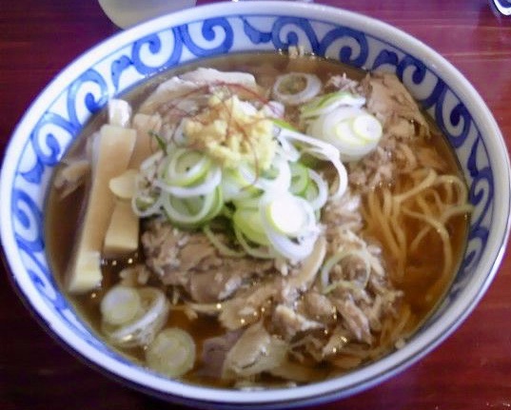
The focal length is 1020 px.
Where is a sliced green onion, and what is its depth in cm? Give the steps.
Position in the image: (348, 131)
Endpoints: (309, 124), (381, 137)
Apparent span = √((381 − 309)² + (137 − 124)²) = 73 px
Real span ≈ 3.0 cm
Distance = focal length × real span ÷ apparent span = 1020 × 3.0 ÷ 73 = 41.9 cm
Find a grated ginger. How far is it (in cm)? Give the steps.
Position in the image: (232, 133)
Endpoints: (188, 118), (275, 148)
Apparent span = √((275 − 188)² + (148 − 118)²) = 92 px
Real span ≈ 3.5 cm
Distance = focal length × real span ÷ apparent span = 1020 × 3.5 ÷ 92 = 38.8 cm
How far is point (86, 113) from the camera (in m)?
0.446
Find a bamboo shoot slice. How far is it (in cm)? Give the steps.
Position in the image: (98, 206)
Endpoints: (77, 292), (119, 126)
Apparent span = √((119 − 77)² + (292 − 126)²) = 171 px
Real span ≈ 7.0 cm
Distance = focal length × real span ÷ apparent span = 1020 × 7.0 ÷ 171 = 41.8 cm
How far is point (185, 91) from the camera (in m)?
0.454
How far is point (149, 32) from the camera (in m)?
0.449
